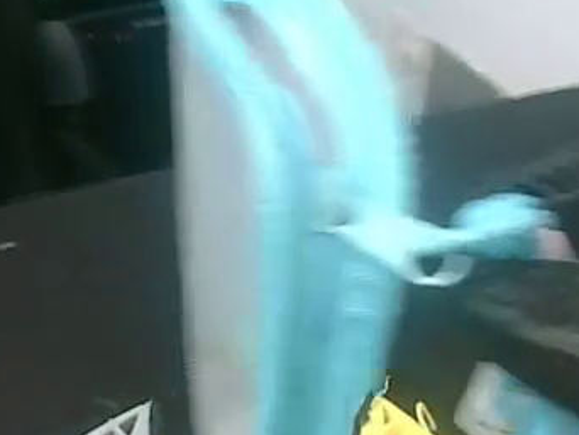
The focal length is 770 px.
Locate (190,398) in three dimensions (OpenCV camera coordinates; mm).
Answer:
(-49, 90, 375)

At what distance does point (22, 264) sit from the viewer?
18.82 inches

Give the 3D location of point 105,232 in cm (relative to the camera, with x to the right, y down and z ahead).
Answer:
(-12.1, 1.0, 50.1)

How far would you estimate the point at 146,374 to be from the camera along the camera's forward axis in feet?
1.291

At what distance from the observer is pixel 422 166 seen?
0.541 meters

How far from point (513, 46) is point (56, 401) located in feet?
2.954

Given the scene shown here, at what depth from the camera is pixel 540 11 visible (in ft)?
3.419

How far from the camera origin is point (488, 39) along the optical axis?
3.757 ft

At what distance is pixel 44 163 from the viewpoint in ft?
2.669

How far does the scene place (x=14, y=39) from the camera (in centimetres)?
73.2

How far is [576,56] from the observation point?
1006mm

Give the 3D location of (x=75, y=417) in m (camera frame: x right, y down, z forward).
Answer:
(-0.107, 0.099, 0.371)

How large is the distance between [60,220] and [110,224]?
0.124 feet

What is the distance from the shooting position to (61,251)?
48.8 centimetres
